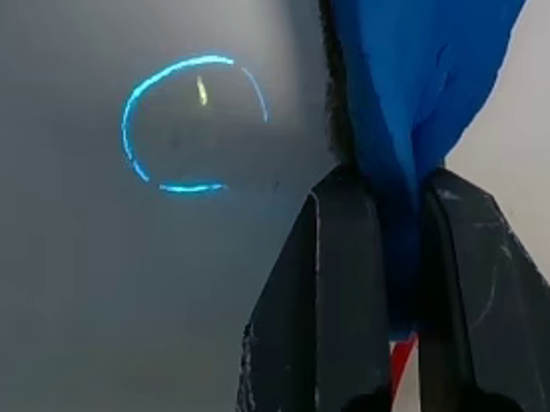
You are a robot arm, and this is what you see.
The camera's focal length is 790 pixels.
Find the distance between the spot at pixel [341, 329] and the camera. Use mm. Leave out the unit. 86
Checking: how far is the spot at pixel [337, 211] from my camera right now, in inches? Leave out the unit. 4.2
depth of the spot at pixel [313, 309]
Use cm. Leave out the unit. 9.1
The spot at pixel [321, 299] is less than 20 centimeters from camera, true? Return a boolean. True
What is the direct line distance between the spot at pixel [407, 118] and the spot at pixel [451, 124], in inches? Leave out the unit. 0.4
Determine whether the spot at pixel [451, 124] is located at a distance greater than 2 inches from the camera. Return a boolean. True
